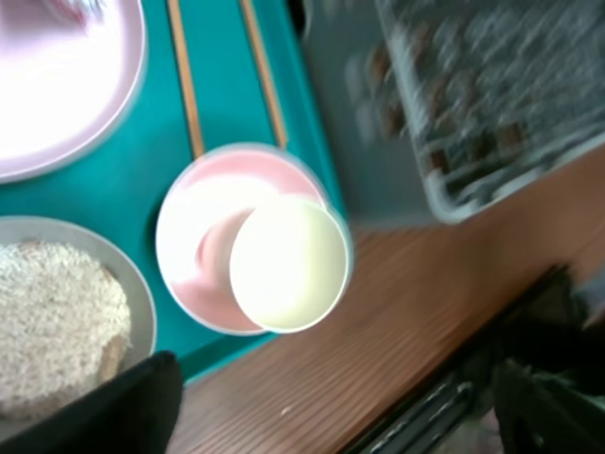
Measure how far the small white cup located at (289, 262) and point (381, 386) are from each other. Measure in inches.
about 6.1 in
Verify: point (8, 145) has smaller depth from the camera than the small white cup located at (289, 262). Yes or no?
yes
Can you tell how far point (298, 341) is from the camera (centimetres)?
about 33.2 cm
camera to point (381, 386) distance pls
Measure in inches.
about 14.6 in
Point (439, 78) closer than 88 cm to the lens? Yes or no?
yes
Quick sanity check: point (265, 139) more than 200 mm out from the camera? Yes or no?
yes
